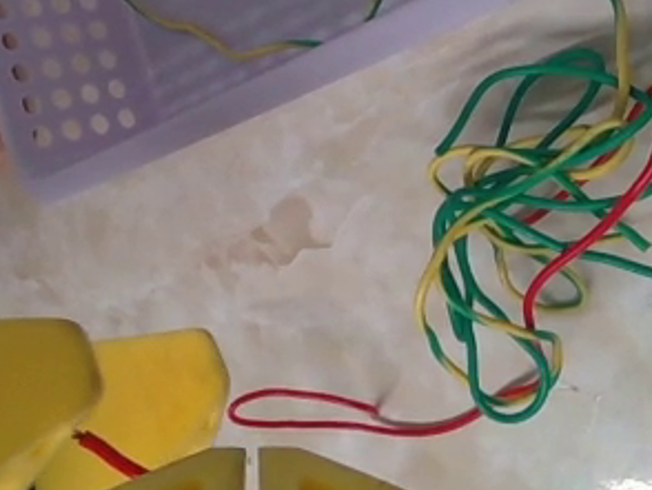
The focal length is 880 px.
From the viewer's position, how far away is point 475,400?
12.91 inches

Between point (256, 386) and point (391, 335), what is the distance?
0.091 meters

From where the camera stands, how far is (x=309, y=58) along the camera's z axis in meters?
0.247

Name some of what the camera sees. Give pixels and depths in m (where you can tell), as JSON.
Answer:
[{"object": "yellow-green cable", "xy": [207, 32]}, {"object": "lilac basket", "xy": [271, 100], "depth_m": 0.262}]

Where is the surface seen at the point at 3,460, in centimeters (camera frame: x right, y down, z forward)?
(-4.9, 3.3, 13.2)

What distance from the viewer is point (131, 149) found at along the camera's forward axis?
0.308 metres

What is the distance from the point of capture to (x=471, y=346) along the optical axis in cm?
32.2

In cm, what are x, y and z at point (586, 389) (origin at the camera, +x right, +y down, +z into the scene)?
(8.9, 4.9, 31.5)

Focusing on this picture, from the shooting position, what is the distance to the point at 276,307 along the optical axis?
40.1cm

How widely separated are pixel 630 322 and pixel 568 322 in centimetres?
2.1

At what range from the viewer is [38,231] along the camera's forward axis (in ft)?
1.678

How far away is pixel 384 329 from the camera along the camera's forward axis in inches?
14.34

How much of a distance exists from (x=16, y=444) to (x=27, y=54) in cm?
27.4

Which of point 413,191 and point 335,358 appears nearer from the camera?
point 413,191

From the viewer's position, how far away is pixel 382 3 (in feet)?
1.052

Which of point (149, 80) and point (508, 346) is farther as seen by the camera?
point (149, 80)

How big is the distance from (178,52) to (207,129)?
12.6cm

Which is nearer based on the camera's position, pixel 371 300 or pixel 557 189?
pixel 557 189
